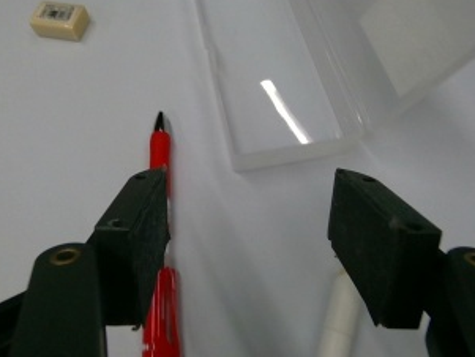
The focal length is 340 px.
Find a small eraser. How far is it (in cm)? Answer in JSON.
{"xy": [59, 21], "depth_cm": 23.0}
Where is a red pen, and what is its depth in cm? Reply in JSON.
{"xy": [161, 332], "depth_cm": 14.8}
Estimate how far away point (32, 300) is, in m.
0.06
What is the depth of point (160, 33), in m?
0.24
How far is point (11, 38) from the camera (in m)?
0.24
